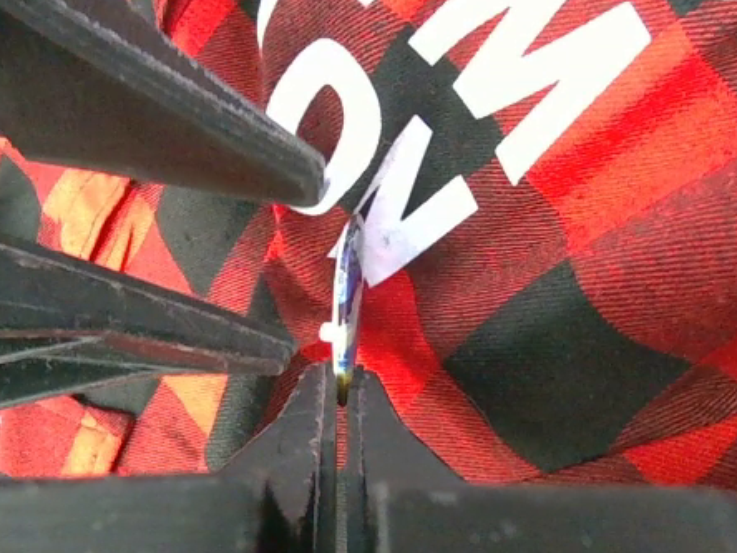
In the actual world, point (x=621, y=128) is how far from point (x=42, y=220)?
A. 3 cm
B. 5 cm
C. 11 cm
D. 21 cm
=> D. 21 cm
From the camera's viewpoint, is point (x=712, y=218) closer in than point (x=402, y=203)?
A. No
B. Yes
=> B. Yes
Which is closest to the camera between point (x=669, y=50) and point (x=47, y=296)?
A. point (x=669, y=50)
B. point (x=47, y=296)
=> B. point (x=47, y=296)
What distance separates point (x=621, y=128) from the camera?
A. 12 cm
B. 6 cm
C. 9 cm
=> A. 12 cm
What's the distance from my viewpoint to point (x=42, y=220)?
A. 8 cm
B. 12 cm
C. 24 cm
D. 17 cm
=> C. 24 cm
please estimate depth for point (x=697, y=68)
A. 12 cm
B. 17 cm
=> A. 12 cm
